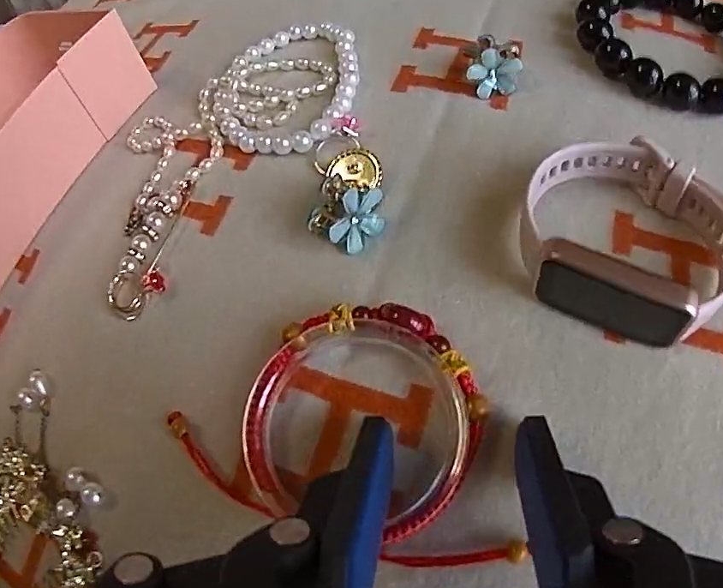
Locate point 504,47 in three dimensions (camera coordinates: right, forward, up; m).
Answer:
(0.050, 0.175, 0.092)

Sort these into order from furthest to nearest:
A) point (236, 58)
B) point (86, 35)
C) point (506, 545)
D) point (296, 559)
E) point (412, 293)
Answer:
point (236, 58) > point (86, 35) > point (412, 293) > point (506, 545) > point (296, 559)

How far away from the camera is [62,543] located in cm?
13.2

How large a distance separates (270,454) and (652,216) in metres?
0.134

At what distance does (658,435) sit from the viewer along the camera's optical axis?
116 mm

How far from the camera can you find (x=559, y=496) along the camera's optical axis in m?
0.082

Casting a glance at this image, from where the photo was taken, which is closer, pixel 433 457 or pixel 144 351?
pixel 433 457

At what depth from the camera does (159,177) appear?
0.193 m

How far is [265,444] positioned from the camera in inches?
5.40

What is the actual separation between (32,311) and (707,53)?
0.300 m

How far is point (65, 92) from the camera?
185 mm

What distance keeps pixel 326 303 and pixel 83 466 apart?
0.317 ft

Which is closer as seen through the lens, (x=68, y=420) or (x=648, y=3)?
(x=68, y=420)

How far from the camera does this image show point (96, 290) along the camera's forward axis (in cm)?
17.7

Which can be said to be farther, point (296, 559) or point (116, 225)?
point (116, 225)

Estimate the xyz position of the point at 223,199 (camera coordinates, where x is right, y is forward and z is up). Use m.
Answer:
(-0.050, 0.182, 0.033)

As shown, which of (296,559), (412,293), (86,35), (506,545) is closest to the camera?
(296,559)

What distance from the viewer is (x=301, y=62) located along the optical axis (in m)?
0.206

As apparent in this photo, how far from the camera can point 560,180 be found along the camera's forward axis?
0.499ft

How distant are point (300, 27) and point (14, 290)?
17.1 centimetres

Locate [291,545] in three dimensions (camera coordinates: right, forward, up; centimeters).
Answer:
(-1.2, 7.6, -3.9)

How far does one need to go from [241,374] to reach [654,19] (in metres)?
0.226

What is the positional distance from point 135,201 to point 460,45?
0.145 metres
